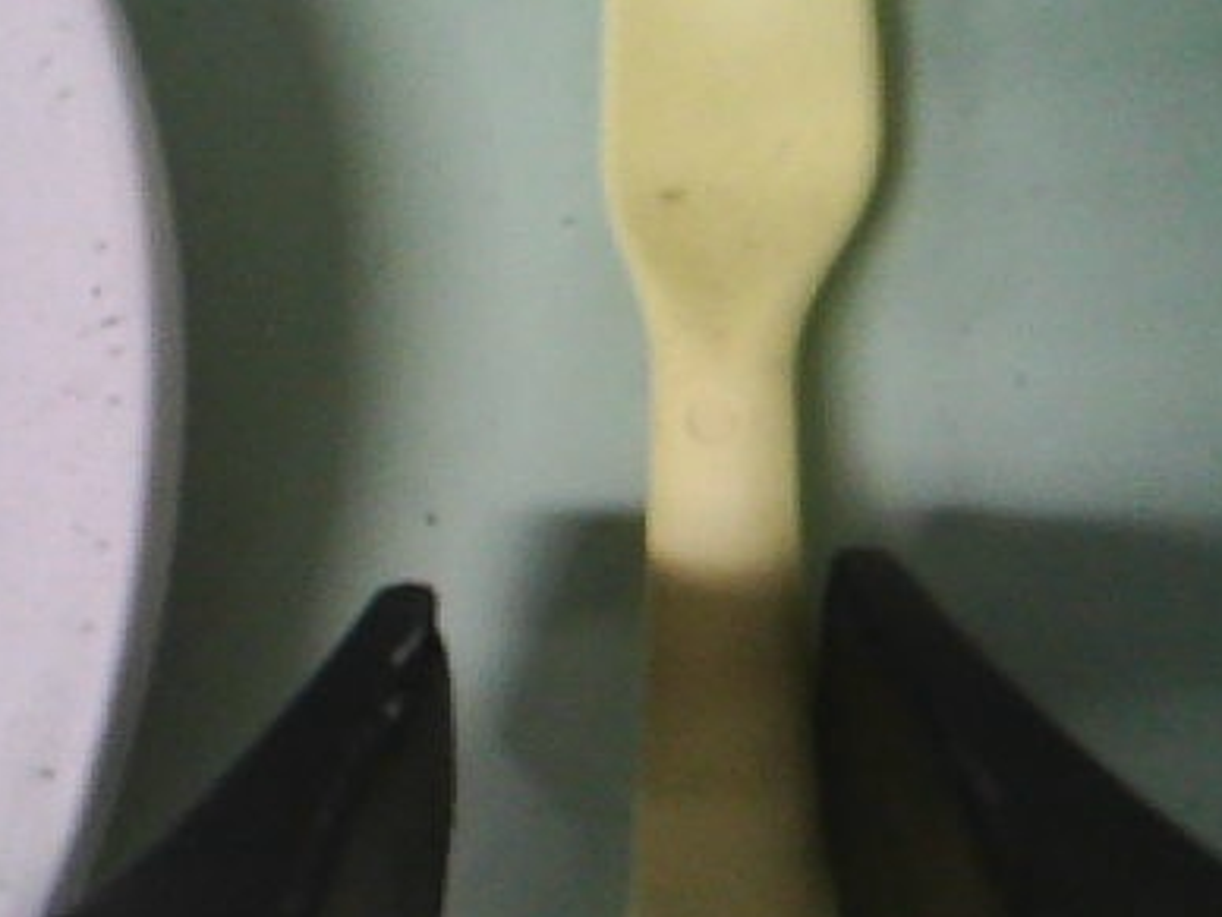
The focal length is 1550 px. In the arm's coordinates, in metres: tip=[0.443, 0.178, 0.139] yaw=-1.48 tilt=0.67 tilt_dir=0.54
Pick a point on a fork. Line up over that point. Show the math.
Fork: pixel (738, 33)
Going straight down, the gripper lands at: (682, 685)
Gap right in the picture ≈ 0.006 m
Gap up in the picture ≈ 0.055 m
Picture right, in the arm's axes = (cos(yaw), sin(yaw)) = (cos(-1.48), sin(-1.48)) = (0.091, -0.996)
Picture up, in the arm's axes = (-sin(yaw), cos(yaw)) = (0.996, 0.091)
Move = gap right × picture right + gap up × picture up = 0.006 × (0.091, -0.996) + 0.055 × (0.996, 0.091) = (0.055, -0.001) m
New position = tip + move = (0.443, 0.178) + (0.055, -0.001) = (0.498, 0.177) m
Length of the move = √(0.055² + (-0.001)²) = 0.055 m
Lined up to begin with (within 0.02 m)? 0.055 ≥ 0.02, so no
